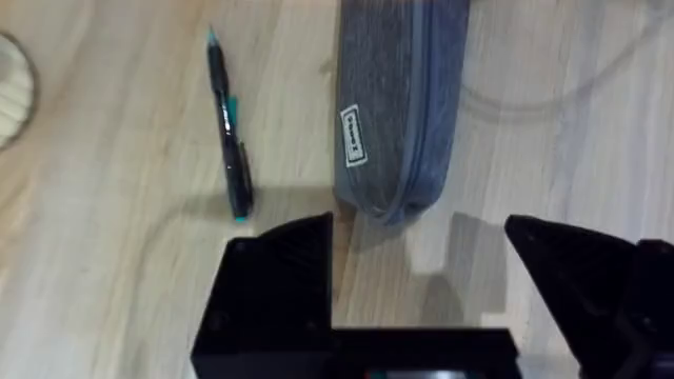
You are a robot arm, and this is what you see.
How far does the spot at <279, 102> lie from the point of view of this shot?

28.7 cm

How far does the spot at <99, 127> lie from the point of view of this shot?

28.0 cm

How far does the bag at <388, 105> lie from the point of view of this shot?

20.9 cm

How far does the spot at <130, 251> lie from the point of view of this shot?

27.2 cm

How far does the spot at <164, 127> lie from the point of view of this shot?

28.2 cm

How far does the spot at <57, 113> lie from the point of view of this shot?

28.0 cm

